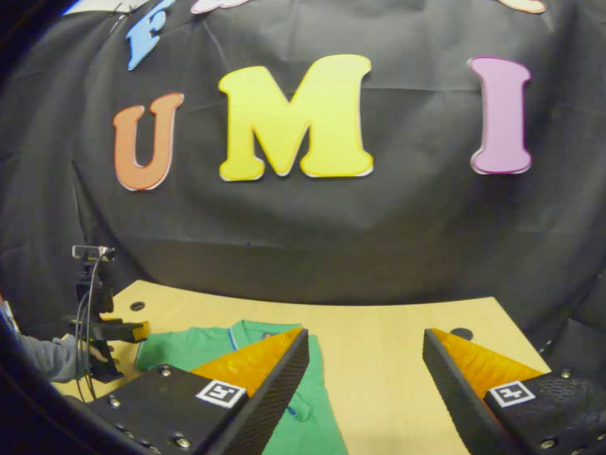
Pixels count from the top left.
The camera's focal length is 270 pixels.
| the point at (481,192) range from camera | 46.0 cm |
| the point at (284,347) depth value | 12.9 cm |
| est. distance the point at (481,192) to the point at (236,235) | 57.5 cm |
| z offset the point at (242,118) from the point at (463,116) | 13.0 cm |
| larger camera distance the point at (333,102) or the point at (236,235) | the point at (236,235) |
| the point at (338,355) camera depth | 46.1 cm |
